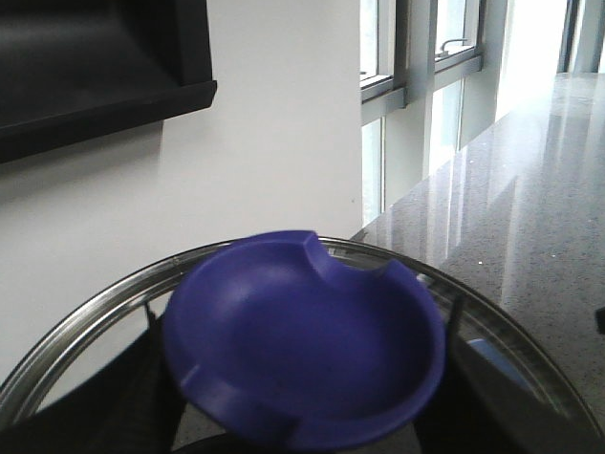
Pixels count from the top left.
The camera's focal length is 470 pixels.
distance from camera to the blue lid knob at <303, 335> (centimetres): 11.3
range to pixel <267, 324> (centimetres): 11.4
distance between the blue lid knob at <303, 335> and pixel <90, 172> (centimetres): 33.8
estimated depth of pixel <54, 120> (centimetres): 30.4
